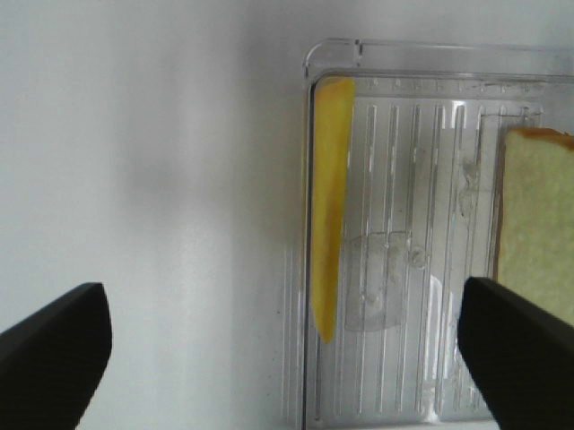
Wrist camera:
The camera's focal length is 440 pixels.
Prompt: After mirroring the image horizontally, which of the two has the larger x coordinate, the cheese slice seen at 335,94 or the bread slice seen at 534,268?
Response: The cheese slice

Prompt: A person stands opposite the camera, facing it. Is 'reach left from the bread slice seen at 534,268' the right advice for getting the cheese slice seen at 335,94?
Response: No

